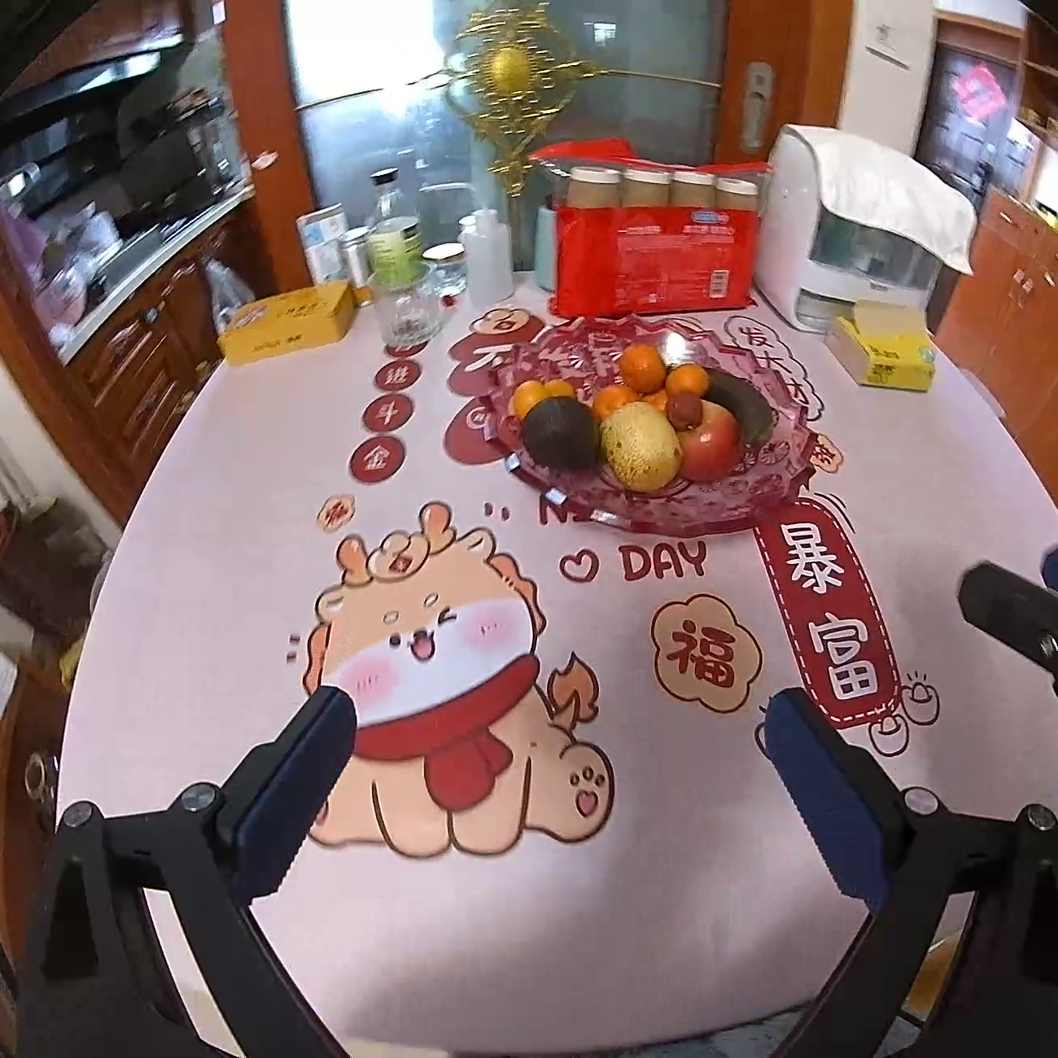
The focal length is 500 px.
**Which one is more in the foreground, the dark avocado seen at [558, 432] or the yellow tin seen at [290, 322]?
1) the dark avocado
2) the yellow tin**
1

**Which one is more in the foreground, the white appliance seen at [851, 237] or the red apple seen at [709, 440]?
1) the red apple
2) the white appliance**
1

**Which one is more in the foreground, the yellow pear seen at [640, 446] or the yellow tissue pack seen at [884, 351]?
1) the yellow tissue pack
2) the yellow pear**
2

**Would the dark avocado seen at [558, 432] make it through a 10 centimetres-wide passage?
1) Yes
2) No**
1

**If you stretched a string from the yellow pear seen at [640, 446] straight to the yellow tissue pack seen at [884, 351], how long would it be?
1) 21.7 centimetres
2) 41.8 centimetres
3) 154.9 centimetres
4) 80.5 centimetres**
2

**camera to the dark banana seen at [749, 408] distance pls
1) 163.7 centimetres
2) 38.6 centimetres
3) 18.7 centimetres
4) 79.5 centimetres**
2

